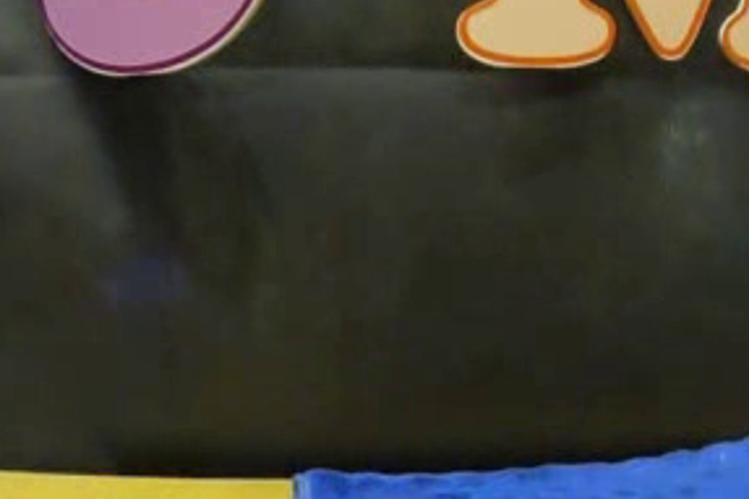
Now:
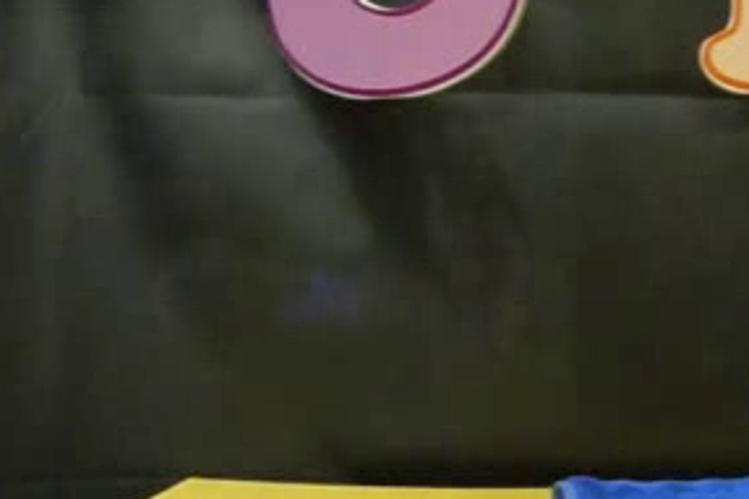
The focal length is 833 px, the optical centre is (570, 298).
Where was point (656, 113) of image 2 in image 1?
[415, 89]
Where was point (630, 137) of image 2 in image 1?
[386, 113]
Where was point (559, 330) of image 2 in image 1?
[309, 316]
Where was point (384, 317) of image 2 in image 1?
[135, 303]
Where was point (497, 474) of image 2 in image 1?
[252, 464]
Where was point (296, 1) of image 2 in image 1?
out of view
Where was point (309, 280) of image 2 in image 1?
[62, 266]
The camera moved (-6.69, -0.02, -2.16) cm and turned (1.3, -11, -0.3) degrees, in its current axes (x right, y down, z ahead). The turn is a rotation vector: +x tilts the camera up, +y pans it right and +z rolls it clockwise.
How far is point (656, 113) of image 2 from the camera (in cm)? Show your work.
Match in image 1: (415, 89)
Lens distortion: too large to triangulate
Estimated depth ≈ 62.3 cm
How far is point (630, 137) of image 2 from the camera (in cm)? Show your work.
Match in image 1: (386, 113)
Lens distortion: too large to triangulate
Estimated depth ≈ 62.5 cm
